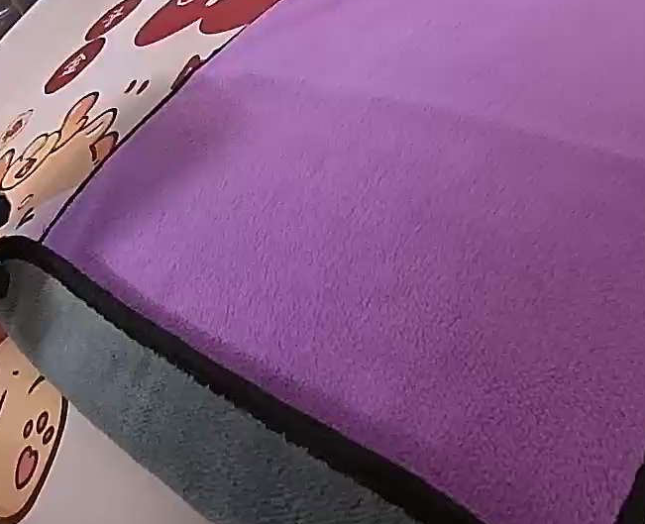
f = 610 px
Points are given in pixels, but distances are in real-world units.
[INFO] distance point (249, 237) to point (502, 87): 11.2 cm
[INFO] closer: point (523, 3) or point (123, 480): Point (123, 480)
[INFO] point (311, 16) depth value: 31.9 cm
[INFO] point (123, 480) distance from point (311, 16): 24.9 cm
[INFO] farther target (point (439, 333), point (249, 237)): Point (249, 237)
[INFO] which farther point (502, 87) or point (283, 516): Point (502, 87)
